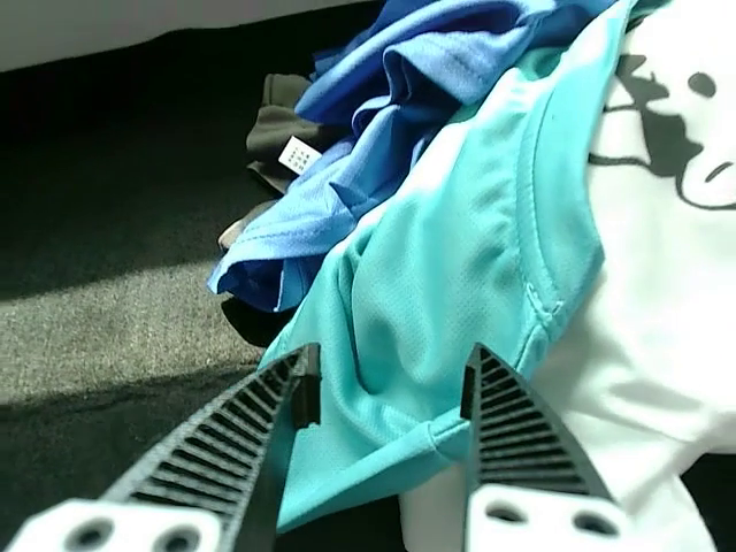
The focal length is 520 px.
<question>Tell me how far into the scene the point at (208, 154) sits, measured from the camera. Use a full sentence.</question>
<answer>The z-distance from the camera to the point at (208, 154) is 34.8 centimeters.</answer>
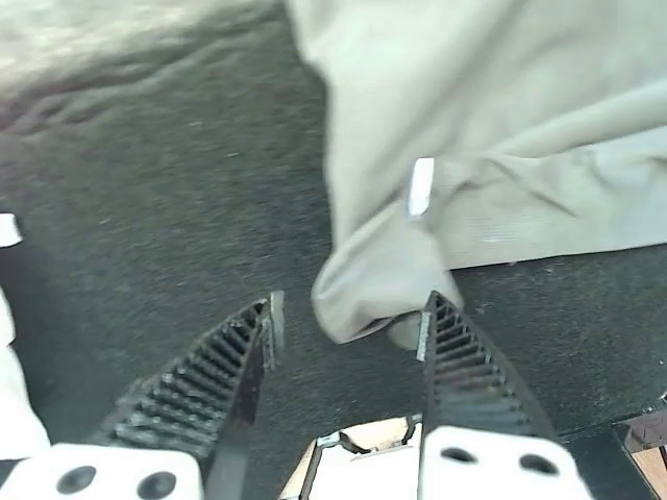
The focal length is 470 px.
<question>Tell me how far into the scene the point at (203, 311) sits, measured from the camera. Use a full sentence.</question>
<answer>The z-distance from the camera to the point at (203, 311) is 21.8 centimeters.</answer>
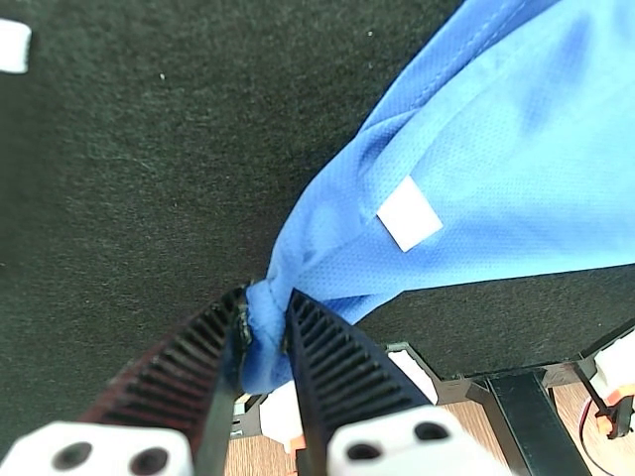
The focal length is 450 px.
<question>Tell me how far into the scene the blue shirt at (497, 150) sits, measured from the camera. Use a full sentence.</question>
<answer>The z-distance from the camera to the blue shirt at (497, 150) is 15.3 centimeters.</answer>
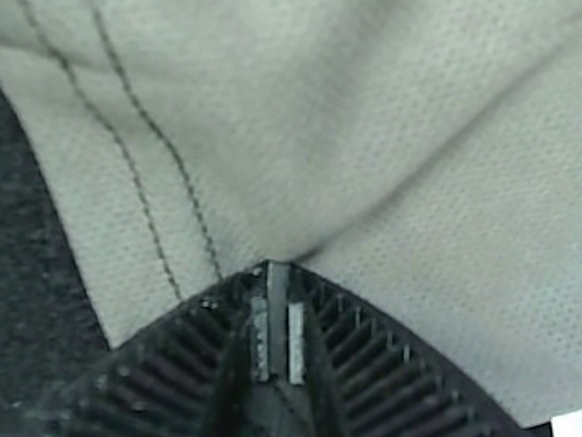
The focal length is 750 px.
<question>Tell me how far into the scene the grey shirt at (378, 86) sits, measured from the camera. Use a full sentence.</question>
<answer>The z-distance from the camera to the grey shirt at (378, 86) is 13.9 centimeters.</answer>
